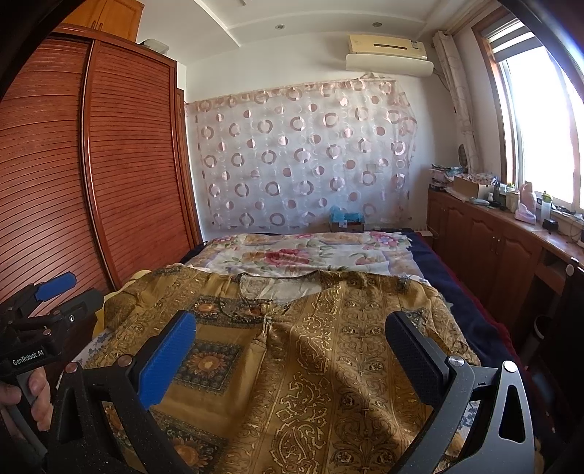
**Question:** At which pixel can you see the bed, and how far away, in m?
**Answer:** 456,288, 0.74 meters

